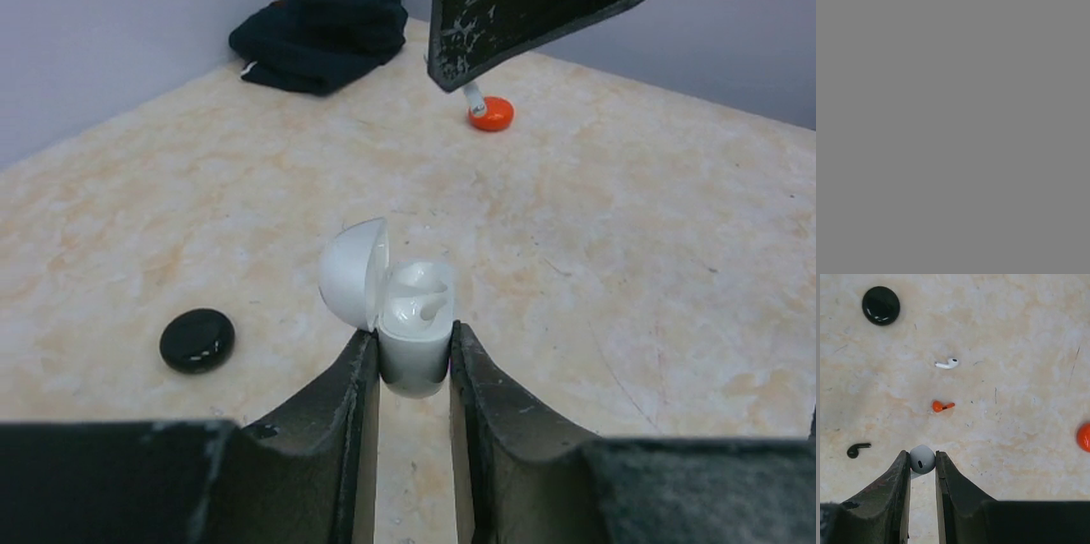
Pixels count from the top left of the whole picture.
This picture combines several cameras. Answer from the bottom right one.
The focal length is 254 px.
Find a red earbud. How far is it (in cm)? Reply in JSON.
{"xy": [942, 406], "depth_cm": 34.9}
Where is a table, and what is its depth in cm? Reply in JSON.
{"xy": [1016, 329], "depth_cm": 38.0}
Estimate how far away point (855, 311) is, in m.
0.330
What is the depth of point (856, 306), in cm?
33.0
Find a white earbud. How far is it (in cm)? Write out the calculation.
Position in the image: (922, 458)
Edge pixels: (921, 445), (923, 473)
Size in pixels = sqrt((923 - 921)^2 + (473 - 445)^2) = 28 px
Physical size: about 1.6 cm
Distance = focal length * physical size / size in pixels = 254 * 1.6 / 28 = 14.5 cm
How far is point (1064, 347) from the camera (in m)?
0.399
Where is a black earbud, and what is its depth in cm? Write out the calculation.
Position in the image: (853, 452)
Edge pixels: (847, 456), (865, 443)
Size in pixels = sqrt((865 - 847)^2 + (456 - 443)^2) = 22 px
Physical size: about 2.8 cm
Distance = focal length * physical size / size in pixels = 254 * 2.8 / 22 = 32.3 cm
